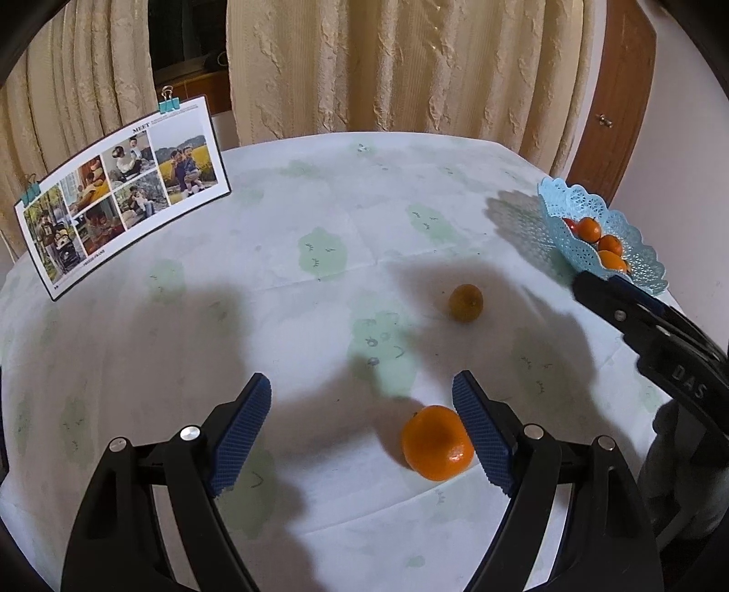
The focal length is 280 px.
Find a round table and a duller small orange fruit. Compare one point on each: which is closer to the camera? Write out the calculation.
Round table: pixel (319, 205), depth ≈ 29.9 cm
Duller small orange fruit: pixel (466, 303), depth ≈ 19.3 cm
Compare the depths: 19.3 < 29.9
Closer to the camera: duller small orange fruit
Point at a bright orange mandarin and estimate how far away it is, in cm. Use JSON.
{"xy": [436, 443], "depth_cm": 11.9}
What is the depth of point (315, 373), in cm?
17.3
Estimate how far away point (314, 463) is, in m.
0.135
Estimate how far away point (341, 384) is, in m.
0.169
